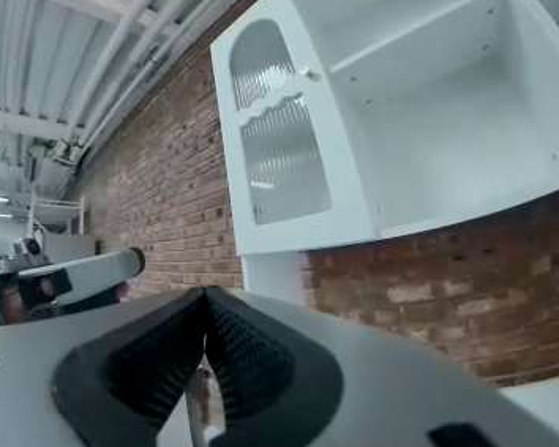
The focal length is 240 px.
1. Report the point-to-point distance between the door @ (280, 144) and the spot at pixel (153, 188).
44.8 inches
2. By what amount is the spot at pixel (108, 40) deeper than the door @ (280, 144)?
24.3 inches
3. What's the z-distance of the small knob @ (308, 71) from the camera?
16.0 inches
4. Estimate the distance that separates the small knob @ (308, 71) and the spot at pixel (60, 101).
104.5 inches
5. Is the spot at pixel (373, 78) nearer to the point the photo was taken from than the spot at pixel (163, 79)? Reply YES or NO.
YES
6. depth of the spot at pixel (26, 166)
82.7 inches
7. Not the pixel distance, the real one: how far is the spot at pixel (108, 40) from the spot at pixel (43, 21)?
20.5 inches
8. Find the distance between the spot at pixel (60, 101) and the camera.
60.1 inches
